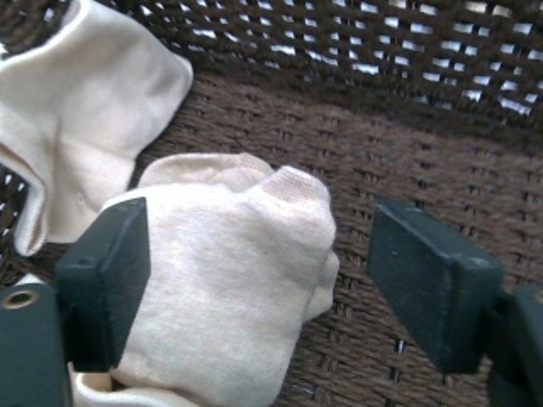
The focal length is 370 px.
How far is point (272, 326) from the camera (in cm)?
13.5
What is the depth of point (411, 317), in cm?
8.3
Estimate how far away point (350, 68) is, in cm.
20.7
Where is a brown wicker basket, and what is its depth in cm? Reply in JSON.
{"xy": [419, 97], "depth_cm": 20.4}
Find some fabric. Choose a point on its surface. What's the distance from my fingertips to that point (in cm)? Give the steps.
Where the fingertips would meet: pixel (258, 231), depth ≈ 11.2 cm
Fabric: pixel (78, 99), depth ≈ 16.7 cm
Forward = object depth − fingertip depth = 16.7 − 11.2 = 5.5 cm
Right of the fingertips ≈ -7.7 cm
Down from the fingertips ≈ -5.6 cm
Distance = √(forward² + right² + down²) = √(5.5² + (-7.7)² + (-5.6)²) = 11.0 cm
